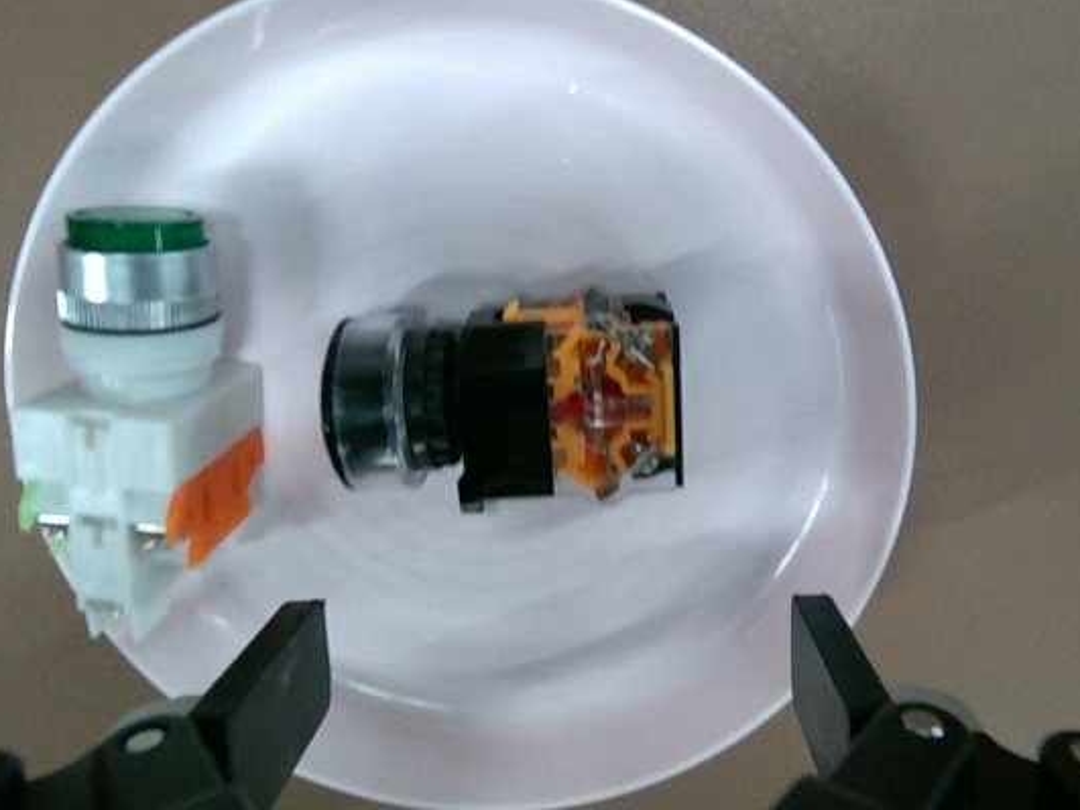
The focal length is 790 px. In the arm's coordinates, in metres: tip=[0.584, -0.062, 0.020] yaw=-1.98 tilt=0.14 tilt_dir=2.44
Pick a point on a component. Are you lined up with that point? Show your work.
Component: pixel (139, 454)
Going straight down, the gripper lands at: (568, 549)
Gap right in the image ~ -0.078 m
Gap up in the image ~ 0.039 m
Image right, in the arm's axes = (cos(yaw), sin(yaw)) = (cos(-1.98), sin(-1.98)) = (-0.398, -0.917)
Image up, in the arm's axes = (-sin(yaw), cos(yaw)) = (0.917, -0.398)
Move = gap right * image right + gap up * image up = -0.078 * (-0.398, -0.917) + 0.039 * (0.917, -0.398) = (0.067, 0.056) m
New position = tip + move = (0.584, -0.062) + (0.067, 0.056) = (0.651, -0.006) m
Length of the move = sqrt(0.067**2 + 0.056**2) = 0.087 m
Lined up (within 0.02 m)? 0.087 >= 0.02, so no
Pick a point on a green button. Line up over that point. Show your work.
Green button: pixel (102, 228)
Going straight down, the gripper lands at: (568, 549)
Gap right in the image ~ -0.082 m
Gap up in the image ~ 0.081 m
Image right, in the arm's axes = (cos(yaw), sin(yaw)) = (cos(-1.98), sin(-1.98)) = (-0.398, -0.917)
Image up, in the arm's axes = (-sin(yaw), cos(yaw)) = (0.917, -0.398)
Move = gap right * image right + gap up * image up = -0.082 * (-0.398, -0.917) + 0.081 * (0.917, -0.398) = (0.107, 0.043) m
New position = tip + move = (0.584, -0.062) + (0.107, 0.043) = (0.691, -0.019) m
Length of the move = sqrt(0.107**2 + 0.043**2) = 0.115 m
Lined up before the move (within 0.02 m)? 0.115 >= 0.02, so no
